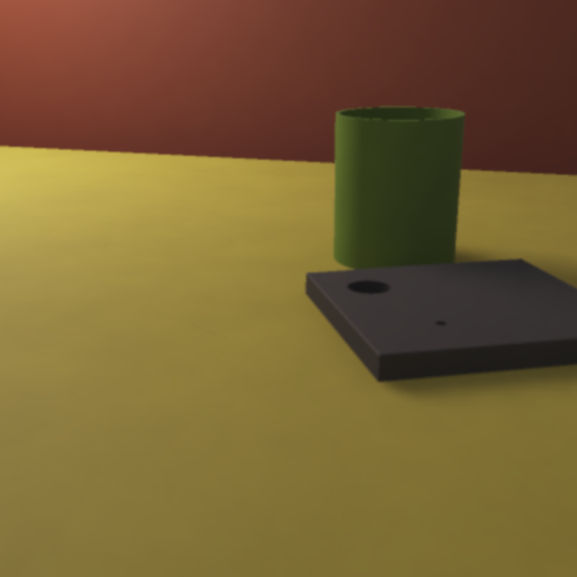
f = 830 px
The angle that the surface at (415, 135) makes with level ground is 90 deg.
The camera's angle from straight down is 72 deg.
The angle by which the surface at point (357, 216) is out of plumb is 0 deg.
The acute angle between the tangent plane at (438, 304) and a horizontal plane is 0 deg.
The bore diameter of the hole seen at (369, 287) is 22mm.
